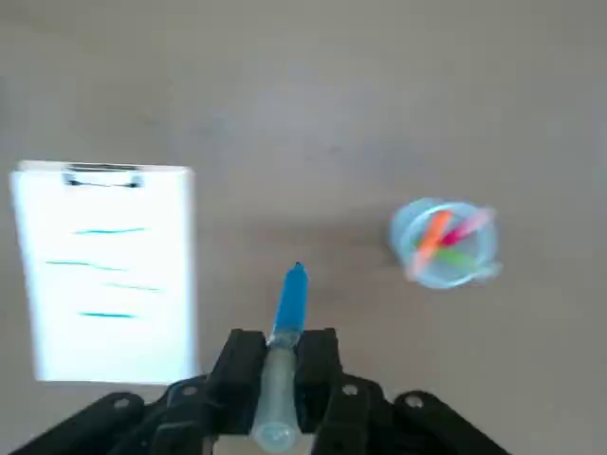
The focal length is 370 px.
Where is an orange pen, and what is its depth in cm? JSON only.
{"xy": [431, 242], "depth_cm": 39.0}
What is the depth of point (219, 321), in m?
0.503
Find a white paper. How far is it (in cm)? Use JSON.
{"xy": [108, 264], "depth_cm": 49.0}
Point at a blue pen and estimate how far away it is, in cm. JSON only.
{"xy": [275, 431], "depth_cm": 11.2}
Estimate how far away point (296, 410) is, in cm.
11.5
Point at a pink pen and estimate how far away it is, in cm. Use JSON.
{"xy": [470, 225], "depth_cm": 37.9}
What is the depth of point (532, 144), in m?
0.456
